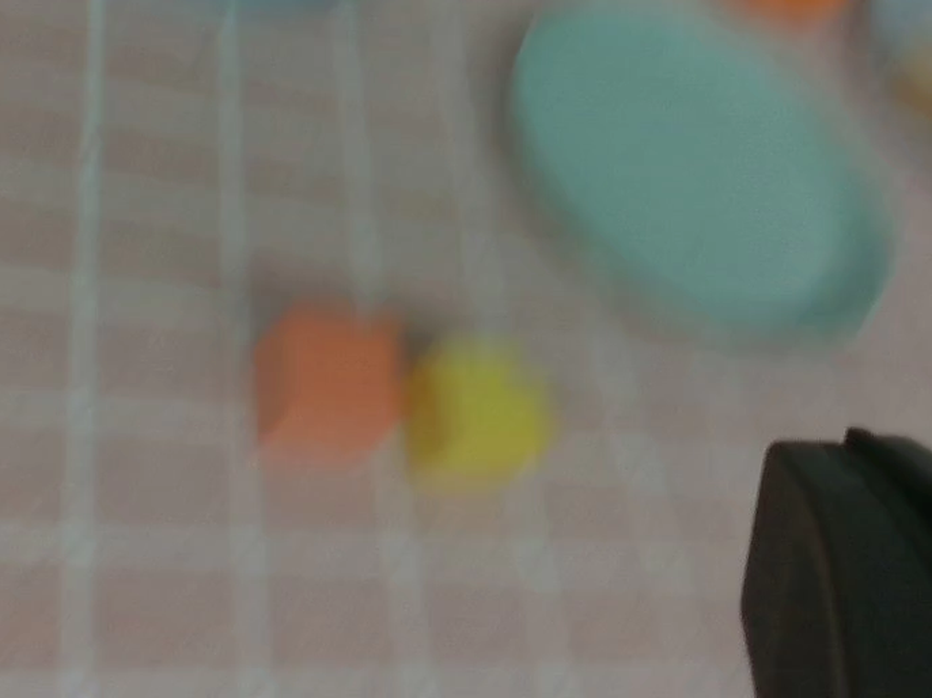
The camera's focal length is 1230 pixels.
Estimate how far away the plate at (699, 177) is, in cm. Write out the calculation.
True size ~ 18.7 cm
Edge pixels: (520, 51), (880, 293)
Apparent size = sqrt((880 - 520)**2 + (293 - 51)**2) = 434 px
Distance = focal length * true size / apparent size = 1230 * 18.7 / 434 = 53.0 cm
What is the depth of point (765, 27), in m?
0.620
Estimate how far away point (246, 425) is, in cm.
36.3
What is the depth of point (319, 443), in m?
0.355
